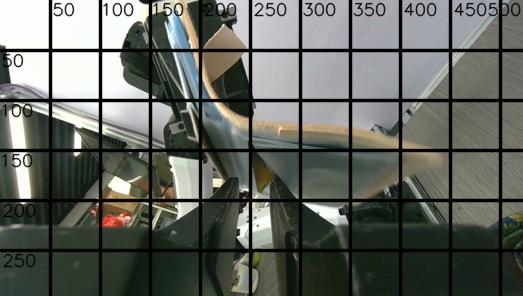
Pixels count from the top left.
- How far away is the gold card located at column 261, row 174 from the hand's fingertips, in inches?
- ~0.4 inches
